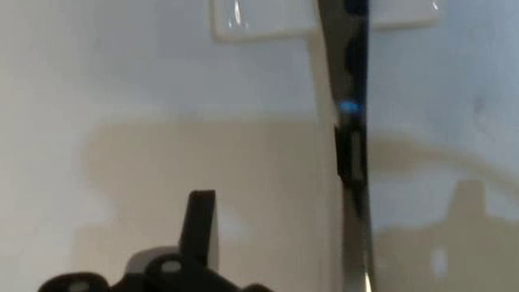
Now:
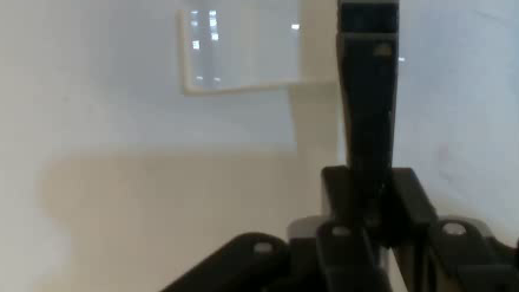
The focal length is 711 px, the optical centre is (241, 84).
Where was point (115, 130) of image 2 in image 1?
[144, 76]
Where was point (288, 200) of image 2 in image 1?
[316, 149]
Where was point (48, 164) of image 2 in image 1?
[79, 109]
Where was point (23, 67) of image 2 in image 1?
[55, 12]
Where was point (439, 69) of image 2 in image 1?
[477, 18]
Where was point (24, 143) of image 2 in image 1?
[55, 88]
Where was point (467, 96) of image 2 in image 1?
[505, 46]
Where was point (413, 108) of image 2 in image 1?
[448, 58]
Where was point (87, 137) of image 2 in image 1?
[118, 83]
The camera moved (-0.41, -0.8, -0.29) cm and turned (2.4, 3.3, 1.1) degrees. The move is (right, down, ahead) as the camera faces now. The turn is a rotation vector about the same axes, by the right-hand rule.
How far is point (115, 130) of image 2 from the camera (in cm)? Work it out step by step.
Same point in image 1: (144, 76)
Lens distortion: small
Without the rotation = (144, 76) rotated by (-2.4, -3.3, -1.1) degrees = (102, 108)
Disparity in y = 108 - 130 = -22 px
Pixels from centre = 108 - 84 = 24 px
Depth = (focal length * move down - pixels from centre * move ahead) / disparity = (711 * (-0.8) - 24 * (-0.29)) / (-22) = (-568.8 - (-6.96)) / (-22) = -561.84 / (-22) = 25.5 cm
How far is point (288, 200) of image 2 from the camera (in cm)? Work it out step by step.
Same point in image 1: (316, 149)
Lens distortion: small
Without the rotation = (316, 149) rotated by (-2.4, -3.3, -1.1) degrees = (277, 178)
Disparity in y = 178 - 200 = -22 px
Pixels from centre = 178 - 84 = 94 px
Depth = (focal length * move down - pixels from centre * move ahead) / disparity = (711 * (-0.8) - 94 * (-0.29)) / (-22) = (-568.8 - (-27.26)) / (-22) = -541.54 / (-22) = 24.6 cm
